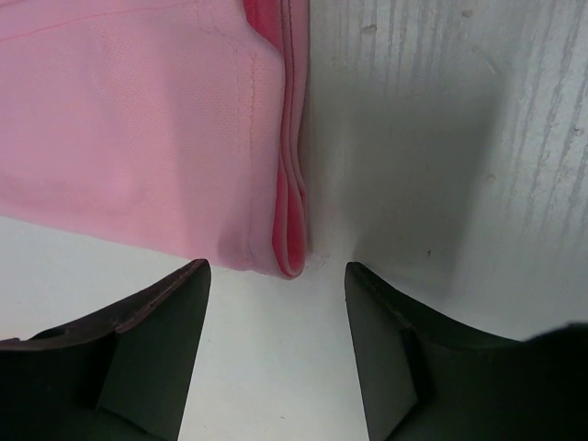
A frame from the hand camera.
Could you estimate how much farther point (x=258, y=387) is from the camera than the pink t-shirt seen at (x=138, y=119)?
6.9cm
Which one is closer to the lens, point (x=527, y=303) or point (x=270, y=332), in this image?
point (x=527, y=303)
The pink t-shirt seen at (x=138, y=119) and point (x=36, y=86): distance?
6.2cm
